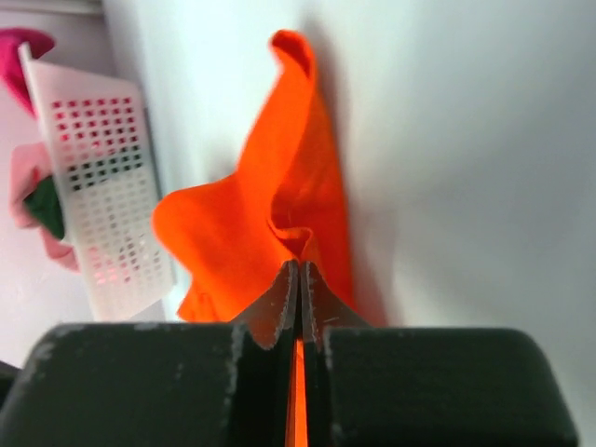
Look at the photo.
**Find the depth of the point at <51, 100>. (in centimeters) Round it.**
34

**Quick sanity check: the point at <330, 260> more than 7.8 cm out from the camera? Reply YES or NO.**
YES

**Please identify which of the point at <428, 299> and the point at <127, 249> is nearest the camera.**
point at <428, 299>

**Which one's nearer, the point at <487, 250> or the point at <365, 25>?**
point at <487, 250>

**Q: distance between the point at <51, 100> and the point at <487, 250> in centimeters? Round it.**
40

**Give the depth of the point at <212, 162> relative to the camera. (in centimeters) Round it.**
33

